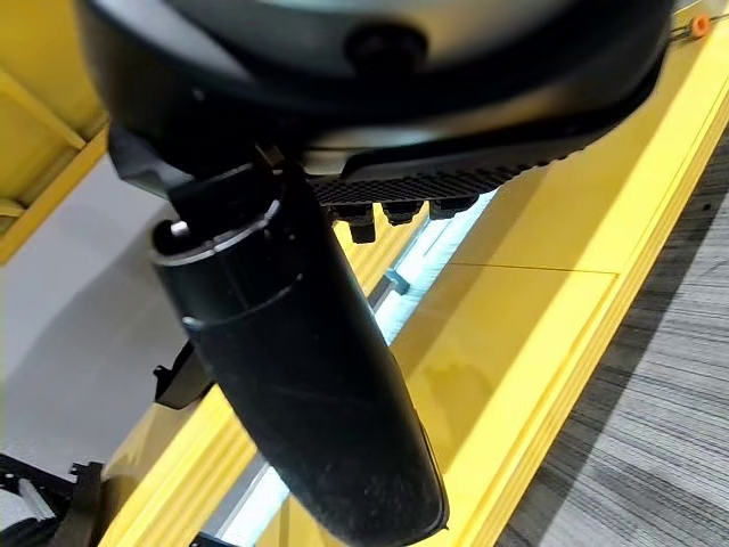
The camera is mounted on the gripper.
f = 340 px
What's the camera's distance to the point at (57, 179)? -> 589 millimetres
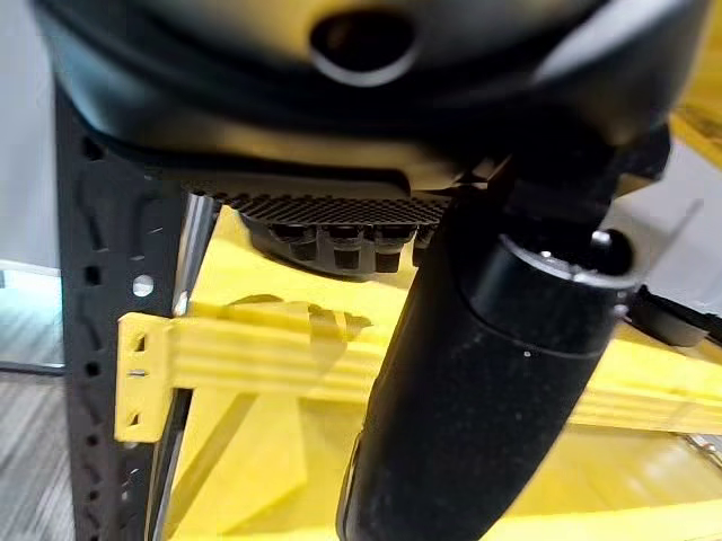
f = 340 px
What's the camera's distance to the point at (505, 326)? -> 64 millimetres
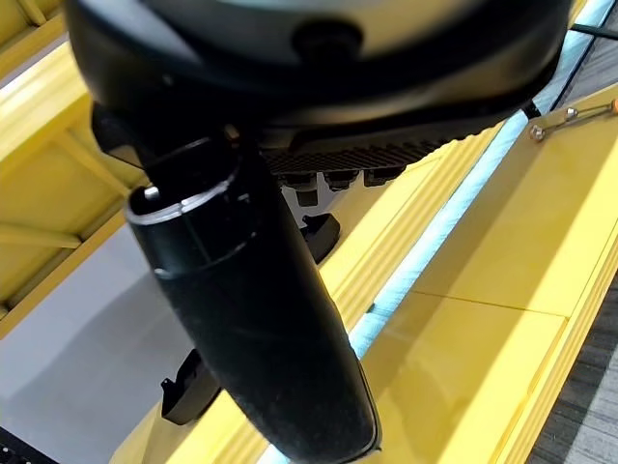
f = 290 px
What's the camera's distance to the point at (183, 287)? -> 66 millimetres
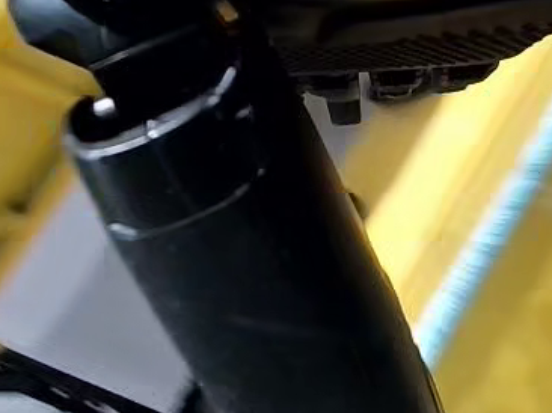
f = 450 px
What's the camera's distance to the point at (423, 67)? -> 77 millimetres
